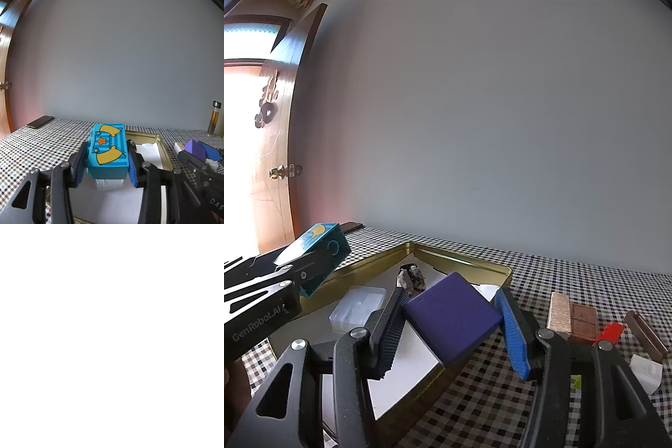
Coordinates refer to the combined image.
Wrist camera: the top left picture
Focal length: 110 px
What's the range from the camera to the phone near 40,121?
About 42.6 cm
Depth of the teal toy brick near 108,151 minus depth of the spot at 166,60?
About -34.6 cm
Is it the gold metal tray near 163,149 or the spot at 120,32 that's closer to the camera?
The gold metal tray near 163,149
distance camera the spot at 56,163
About 20.7 cm
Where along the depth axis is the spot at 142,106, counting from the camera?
About 50.8 cm
